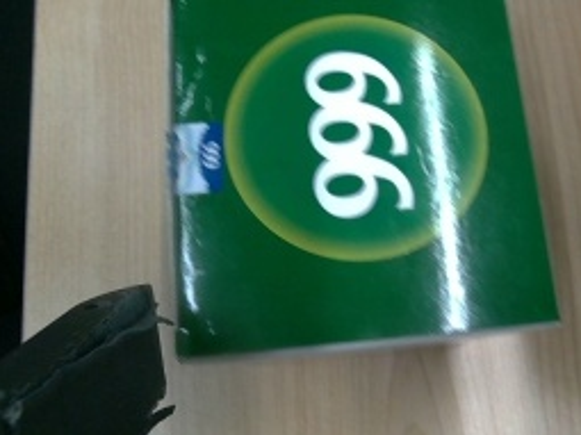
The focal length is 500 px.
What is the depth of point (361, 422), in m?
0.164
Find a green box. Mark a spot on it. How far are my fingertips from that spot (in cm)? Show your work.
Where the fingertips would meet: pixel (402, 301), depth ≈ 11.2 cm
Green box: pixel (358, 233), depth ≈ 9.8 cm
Forward = object depth − fingertip depth = 9.8 − 11.2 = -1.4 cm
Right of the fingertips ≈ -1.0 cm
Down from the fingertips ≈ -1.4 cm
Total distance = √(forward² + right² + down²) = √((-1.4)² + (-1.0)² + (-1.4)²) = 2.2 cm
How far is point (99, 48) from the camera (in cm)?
18.4
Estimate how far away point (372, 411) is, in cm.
16.5
